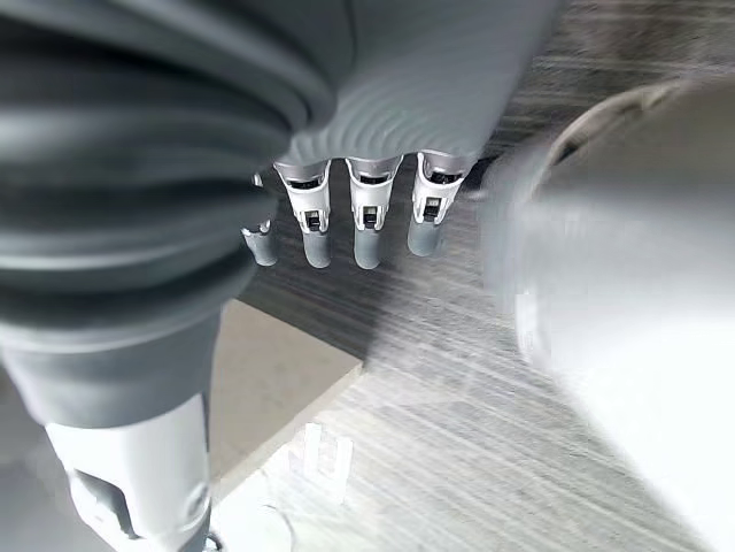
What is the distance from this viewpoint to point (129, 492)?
0.07m

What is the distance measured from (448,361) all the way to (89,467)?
72.8cm

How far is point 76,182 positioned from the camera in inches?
1.54

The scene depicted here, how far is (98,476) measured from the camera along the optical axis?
62 mm

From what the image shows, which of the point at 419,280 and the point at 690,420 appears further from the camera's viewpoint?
the point at 419,280

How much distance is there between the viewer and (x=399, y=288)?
0.75 metres

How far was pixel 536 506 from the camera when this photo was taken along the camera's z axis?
72.1 centimetres

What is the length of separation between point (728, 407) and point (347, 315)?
773 mm

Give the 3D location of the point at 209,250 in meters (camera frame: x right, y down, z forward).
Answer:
(-0.025, -0.008, 0.064)

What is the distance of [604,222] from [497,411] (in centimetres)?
65.4

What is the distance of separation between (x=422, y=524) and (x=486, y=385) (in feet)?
1.54

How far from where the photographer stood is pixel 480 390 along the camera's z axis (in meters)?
0.71

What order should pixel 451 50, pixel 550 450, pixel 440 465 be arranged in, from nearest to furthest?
pixel 451 50 < pixel 550 450 < pixel 440 465

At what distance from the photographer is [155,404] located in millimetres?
63

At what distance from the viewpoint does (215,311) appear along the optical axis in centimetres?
7.1

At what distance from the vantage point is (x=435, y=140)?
0.388ft

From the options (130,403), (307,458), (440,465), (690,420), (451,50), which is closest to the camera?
(130,403)

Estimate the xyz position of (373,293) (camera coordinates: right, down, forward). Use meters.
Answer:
(0.051, -0.002, 0.793)

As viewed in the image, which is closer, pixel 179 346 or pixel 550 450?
pixel 179 346

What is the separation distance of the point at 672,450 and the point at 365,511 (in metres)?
1.09

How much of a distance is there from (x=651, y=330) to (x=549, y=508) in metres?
0.78

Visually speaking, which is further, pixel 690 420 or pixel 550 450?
pixel 550 450

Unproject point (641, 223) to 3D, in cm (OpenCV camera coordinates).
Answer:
(9.5, -2.3, 11.9)
